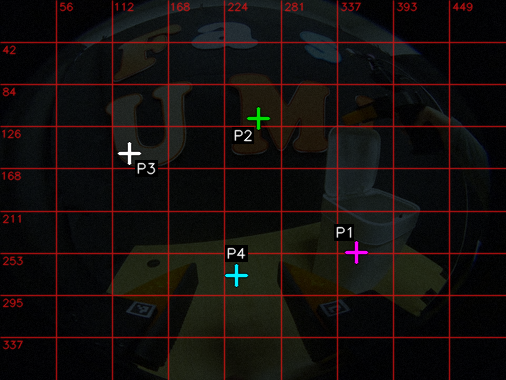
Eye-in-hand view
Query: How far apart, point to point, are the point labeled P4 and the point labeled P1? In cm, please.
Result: 38.1 centimeters
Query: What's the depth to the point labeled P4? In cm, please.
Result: 48.8 centimeters
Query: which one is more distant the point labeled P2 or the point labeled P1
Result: the point labeled P2
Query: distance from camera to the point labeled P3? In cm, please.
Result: 40.1 centimeters
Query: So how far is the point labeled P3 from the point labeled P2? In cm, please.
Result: 42.1 centimeters
